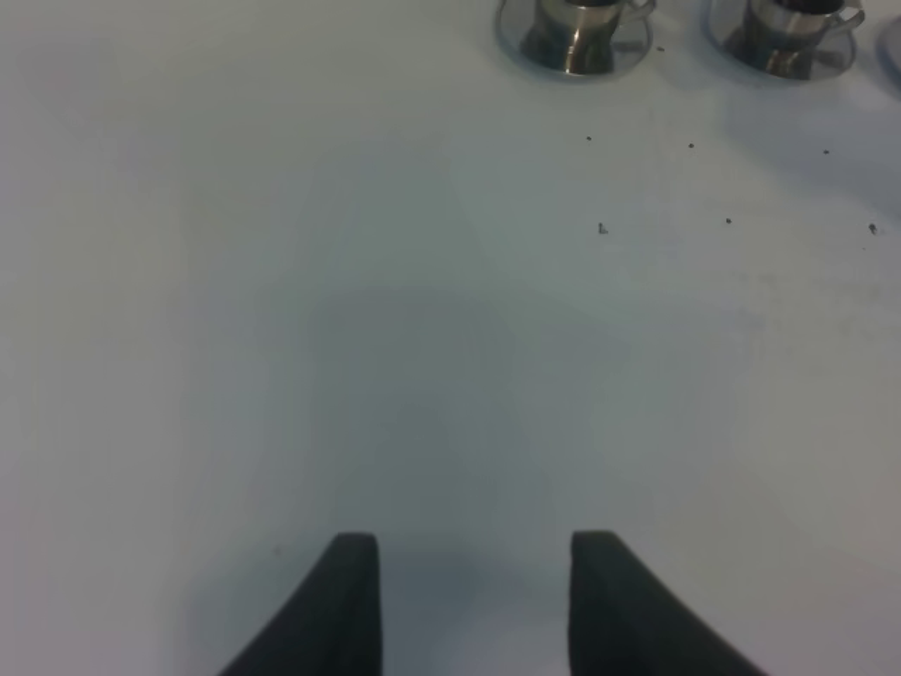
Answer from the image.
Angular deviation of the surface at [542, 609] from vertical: 90°
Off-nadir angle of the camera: 34°
